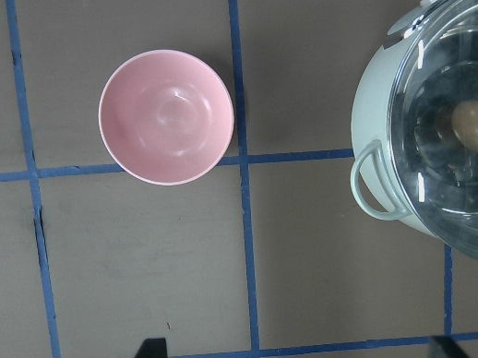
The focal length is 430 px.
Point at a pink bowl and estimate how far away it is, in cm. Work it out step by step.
Location: (165, 105)
Endpoints: (99, 117), (233, 117)
Size in pixels = 233 - 99 = 134 px
Actual size: about 13.3 cm
Depth = focal length * actual size / size in pixels = 430 * 13.3 / 134 = 42.7 cm
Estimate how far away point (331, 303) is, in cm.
51.8
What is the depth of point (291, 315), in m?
0.518
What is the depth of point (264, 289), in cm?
51.2
